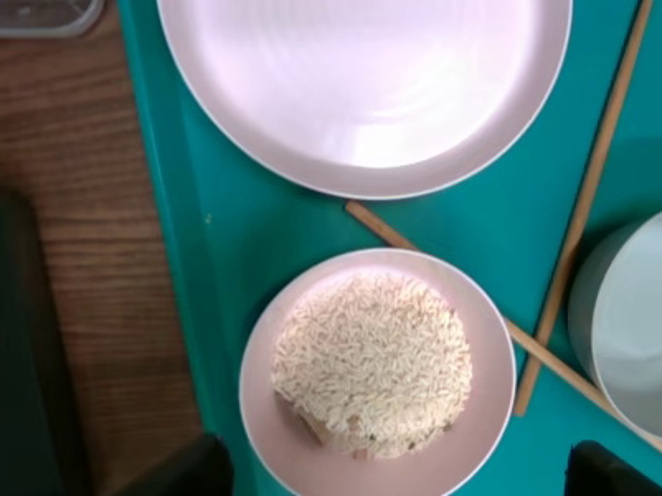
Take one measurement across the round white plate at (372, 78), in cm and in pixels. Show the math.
Physical size ≈ 16.4 cm
Edges: (190, 85), (550, 85)
Apparent size = 550 - 190 = 360 px
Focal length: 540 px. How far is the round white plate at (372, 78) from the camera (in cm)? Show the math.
Distance = focal length × physical size / apparent size = 540 × 16.4 / 360 = 24.6 cm
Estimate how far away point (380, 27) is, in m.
0.254
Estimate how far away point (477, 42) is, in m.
0.262
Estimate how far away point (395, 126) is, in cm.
26.0
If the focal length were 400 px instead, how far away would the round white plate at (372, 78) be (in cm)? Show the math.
Distance = focal length × physical size / apparent size = 400 × 16.4 / 360 = 18.2 cm
